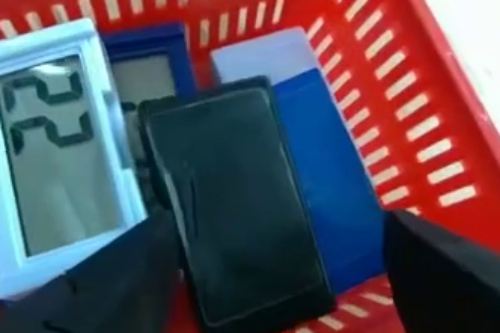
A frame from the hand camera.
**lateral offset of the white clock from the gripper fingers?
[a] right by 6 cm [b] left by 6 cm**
b

